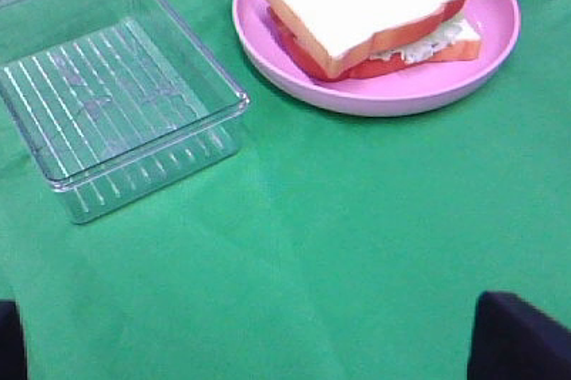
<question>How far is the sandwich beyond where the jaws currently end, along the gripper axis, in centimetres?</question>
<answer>40.2 centimetres.</answer>
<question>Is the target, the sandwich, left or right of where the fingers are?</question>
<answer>Right.</answer>
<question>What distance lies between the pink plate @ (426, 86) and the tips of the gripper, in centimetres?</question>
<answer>41.3 centimetres.</answer>
